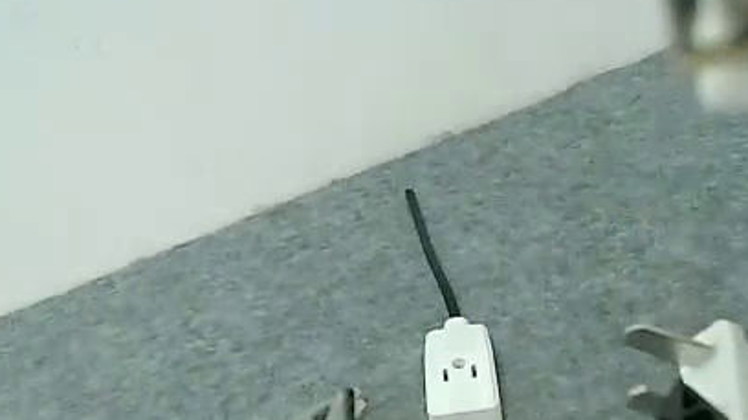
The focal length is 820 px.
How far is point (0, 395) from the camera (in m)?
0.413
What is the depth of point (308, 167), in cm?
49.8
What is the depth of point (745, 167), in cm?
44.8
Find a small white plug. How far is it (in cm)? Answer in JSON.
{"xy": [462, 404], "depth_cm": 33.3}
